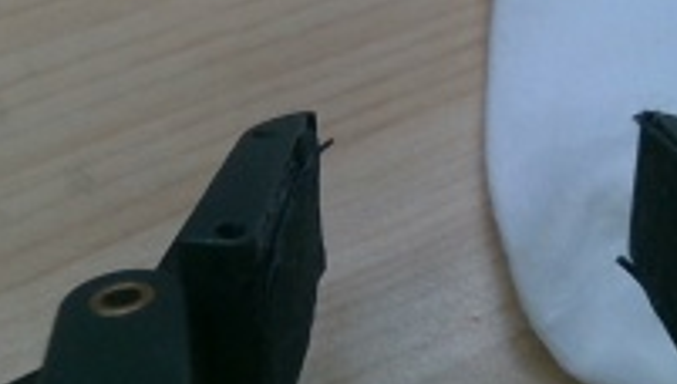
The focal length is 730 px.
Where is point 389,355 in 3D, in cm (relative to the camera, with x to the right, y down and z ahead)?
(0.9, 2.8, 13.1)

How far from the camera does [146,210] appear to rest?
0.480 feet

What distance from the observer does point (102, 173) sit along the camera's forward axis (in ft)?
0.493

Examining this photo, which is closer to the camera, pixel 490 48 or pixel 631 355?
pixel 631 355

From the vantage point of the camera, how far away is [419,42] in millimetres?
160

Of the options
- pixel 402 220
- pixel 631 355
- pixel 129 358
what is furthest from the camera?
pixel 402 220

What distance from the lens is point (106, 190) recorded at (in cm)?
14.8

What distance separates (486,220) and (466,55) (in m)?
0.039

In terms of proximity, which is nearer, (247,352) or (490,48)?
(247,352)

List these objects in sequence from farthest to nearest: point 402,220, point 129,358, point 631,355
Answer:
1. point 402,220
2. point 631,355
3. point 129,358

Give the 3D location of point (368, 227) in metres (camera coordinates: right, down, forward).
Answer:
(0.006, 0.007, 0.142)

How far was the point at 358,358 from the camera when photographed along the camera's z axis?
0.430 feet

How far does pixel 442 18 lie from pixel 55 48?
86mm

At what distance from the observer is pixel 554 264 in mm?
126

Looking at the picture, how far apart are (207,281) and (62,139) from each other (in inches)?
3.68

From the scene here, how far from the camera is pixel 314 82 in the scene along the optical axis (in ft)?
0.516

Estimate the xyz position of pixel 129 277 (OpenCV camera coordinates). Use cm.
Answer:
(-2.0, 0.8, 7.4)

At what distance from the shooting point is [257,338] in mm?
75

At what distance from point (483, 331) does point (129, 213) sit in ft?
0.232

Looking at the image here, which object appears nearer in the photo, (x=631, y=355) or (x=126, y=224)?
(x=631, y=355)

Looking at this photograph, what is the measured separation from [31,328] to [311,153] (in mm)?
69

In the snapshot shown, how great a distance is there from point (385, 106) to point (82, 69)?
66 mm

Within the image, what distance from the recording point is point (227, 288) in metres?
0.074
